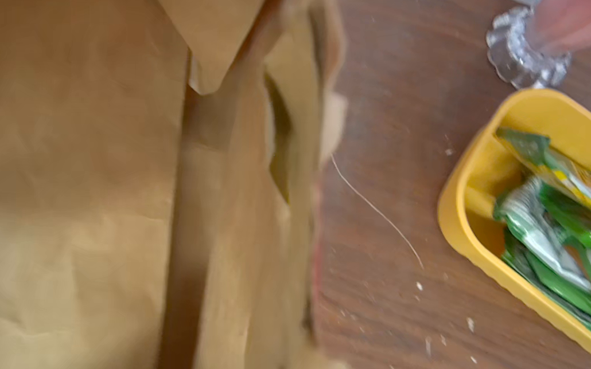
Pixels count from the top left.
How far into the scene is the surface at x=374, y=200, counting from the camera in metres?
Approximately 0.400 m

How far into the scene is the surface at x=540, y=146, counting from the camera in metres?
Approximately 0.303 m

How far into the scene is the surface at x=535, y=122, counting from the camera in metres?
Approximately 0.386 m

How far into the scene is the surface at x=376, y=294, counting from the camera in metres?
Approximately 0.379 m

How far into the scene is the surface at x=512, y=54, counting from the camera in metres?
Approximately 0.436 m

